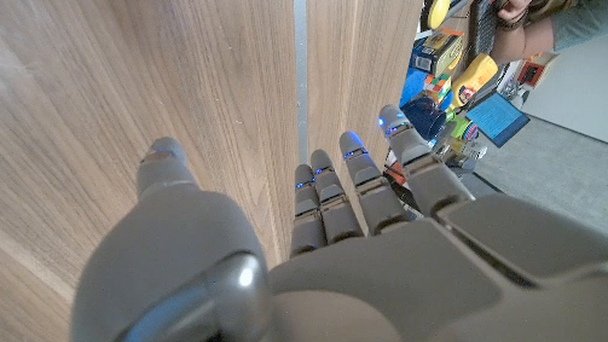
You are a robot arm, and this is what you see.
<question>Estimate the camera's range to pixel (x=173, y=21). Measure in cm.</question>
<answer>Approximately 23 cm.</answer>
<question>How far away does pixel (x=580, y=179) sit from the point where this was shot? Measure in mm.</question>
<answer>Approximately 1599 mm.</answer>
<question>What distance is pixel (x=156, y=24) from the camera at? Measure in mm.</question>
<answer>Approximately 219 mm.</answer>
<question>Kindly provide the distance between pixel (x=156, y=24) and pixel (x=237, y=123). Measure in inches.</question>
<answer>Approximately 5 in.</answer>
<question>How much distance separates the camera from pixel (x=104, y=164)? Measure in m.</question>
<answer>Approximately 0.24 m.</answer>
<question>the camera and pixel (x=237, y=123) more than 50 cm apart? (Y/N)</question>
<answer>N.</answer>
